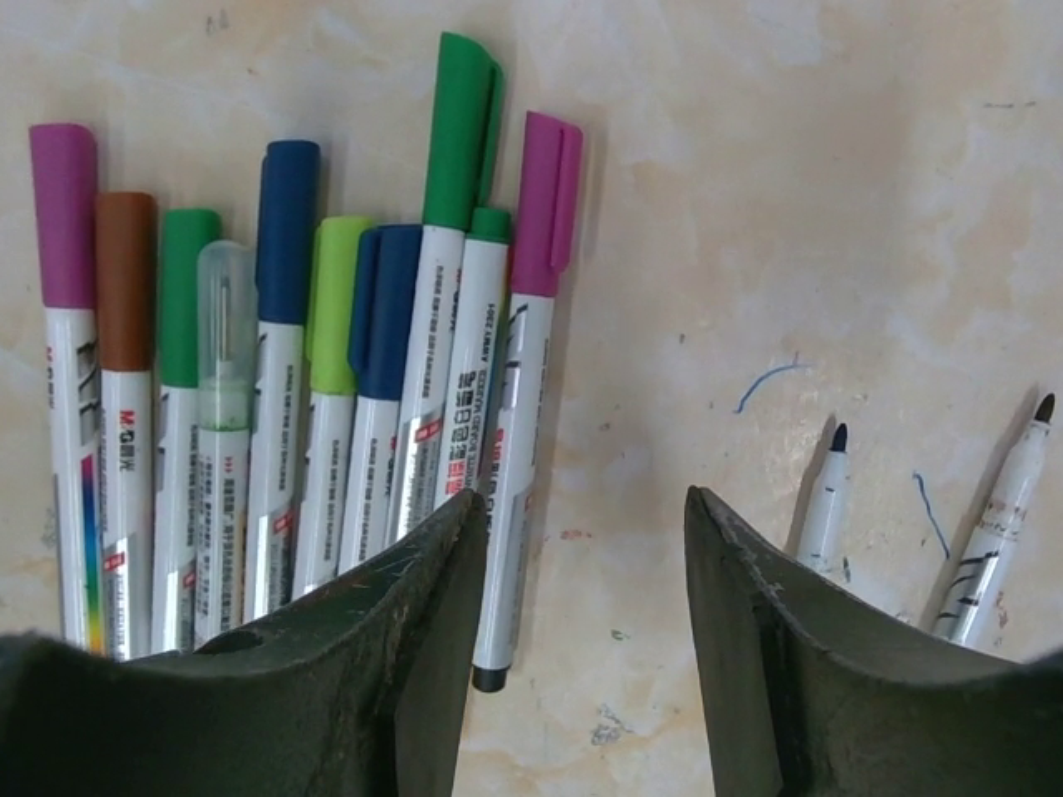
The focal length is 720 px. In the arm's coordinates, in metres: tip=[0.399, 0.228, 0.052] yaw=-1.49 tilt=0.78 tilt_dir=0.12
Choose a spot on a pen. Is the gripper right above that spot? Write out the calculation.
Pen: at (553, 136)
Going straight down, the gripper lands at: (592, 473)
Gap right in the image ≈ -0.009 m
Gap up in the image ≈ 0.079 m
Image right, in the arm's axes = (cos(yaw), sin(yaw)) = (cos(-1.49), sin(-1.49)) = (0.081, -0.997)
Image up, in the arm's axes = (-sin(yaw), cos(yaw)) = (0.997, 0.081)
Move = gap right · image right + gap up · image up = -0.009 · (0.081, -0.997) + 0.079 · (0.997, 0.081) = (0.078, 0.015) m
Target = tip + move = (0.399, 0.228) + (0.078, 0.015) = (0.477, 0.243) m
Distance to move = √(0.078² + 0.015²) = 0.079 m
Lined up (within 0.02 m)? 0.079 ≥ 0.02, so no
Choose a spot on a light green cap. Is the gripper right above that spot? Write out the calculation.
Light green cap: at (338, 233)
Going straight down, the gripper lands at: (592, 473)
Gap right in the image ≈ -0.059 m
Gap up in the image ≈ 0.058 m
Image right, in the arm's axes = (cos(yaw), sin(yaw)) = (cos(-1.49), sin(-1.49)) = (0.081, -0.997)
Image up, in the arm's axes = (-sin(yaw), cos(yaw)) = (0.997, 0.081)
Move = gap right · image right + gap up · image up = -0.059 · (0.081, -0.997) + 0.058 · (0.997, 0.081) = (0.053, 0.064) m
Target = tip + move = (0.399, 0.228) + (0.053, 0.064) = (0.452, 0.292) m
Distance to move = √(0.053² + 0.064²) = 0.083 m
Lined up (within 0.02 m)? 0.083 ≥ 0.02, so no
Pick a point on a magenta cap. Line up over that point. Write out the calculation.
Magenta cap: at (63, 141)
Going straight down, the gripper lands at: (592, 473)
Gap right in the image ≈ -0.121 m
Gap up in the image ≈ 0.078 m
Image right, in the arm's axes = (cos(yaw), sin(yaw)) = (cos(-1.49), sin(-1.49)) = (0.081, -0.997)
Image up, in the arm's axes = (-sin(yaw), cos(yaw)) = (0.997, 0.081)
Move = gap right · image right + gap up · image up = -0.121 · (0.081, -0.997) + 0.078 · (0.997, 0.081) = (0.068, 0.127) m
Target = tip + move = (0.399, 0.228) + (0.068, 0.127) = (0.467, 0.355) m
Distance to move = √(0.068² + 0.127²) = 0.144 m
Lined up before moving (within 0.02 m)? 0.144 ≥ 0.02, so no
